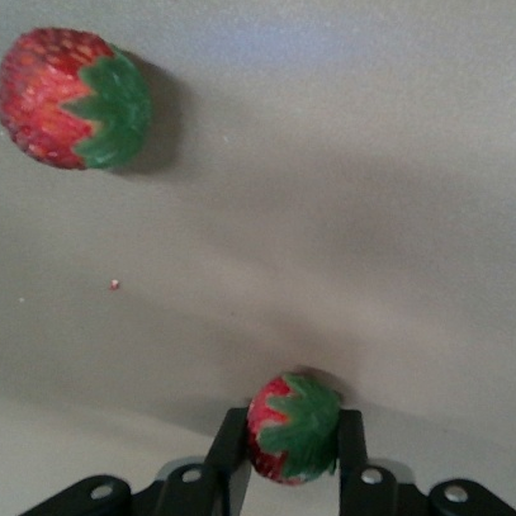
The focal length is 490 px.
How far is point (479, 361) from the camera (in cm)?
15.9
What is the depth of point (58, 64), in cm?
10.4
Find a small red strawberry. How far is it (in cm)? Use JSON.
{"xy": [290, 430], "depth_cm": 14.2}
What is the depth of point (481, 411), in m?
0.166
